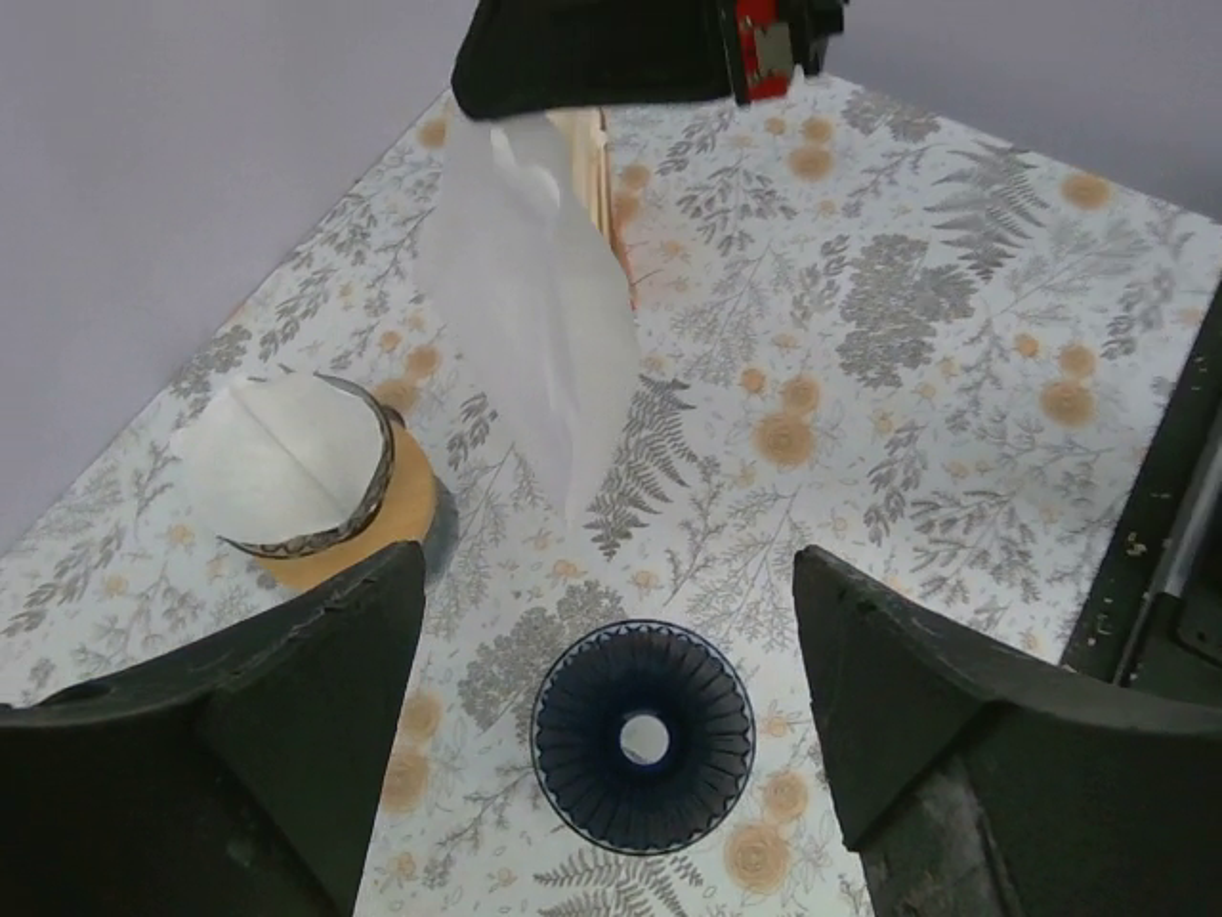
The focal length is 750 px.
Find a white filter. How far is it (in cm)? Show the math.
Location: (281, 453)
Edges: (185, 479), (381, 430)
Span in the image = sqrt((381 - 185)**2 + (479 - 430)**2) = 202 px
Actual span ~ 10.8 cm
Distance from the camera = focal length * actual span / span in the image = 750 * 10.8 / 202 = 40.1 cm
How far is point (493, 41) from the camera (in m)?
0.179
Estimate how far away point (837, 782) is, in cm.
11.9
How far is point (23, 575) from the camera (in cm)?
56.8
